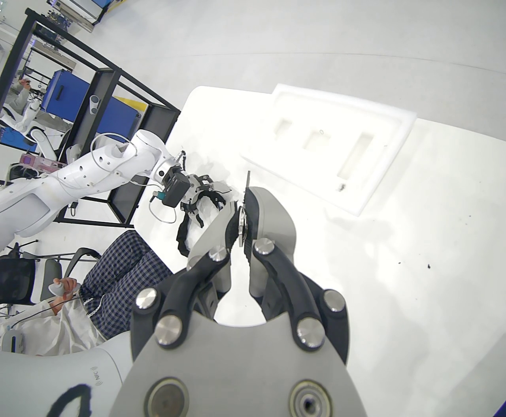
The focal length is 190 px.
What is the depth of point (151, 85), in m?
2.02
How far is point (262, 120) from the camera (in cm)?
47.6
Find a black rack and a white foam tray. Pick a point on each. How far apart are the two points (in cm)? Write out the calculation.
Black rack: pixel (159, 119), depth ≈ 114.9 cm
White foam tray: pixel (334, 145), depth ≈ 38.3 cm
Difference across the image ≈ 81.7 cm
Depth difference = 114.9 - 38.3 = 76.6 cm
Straight-line distance = √(difference across the image² + depth difference²) = √(81.7² + 76.6²) = 112.0 cm
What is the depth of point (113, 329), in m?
0.75
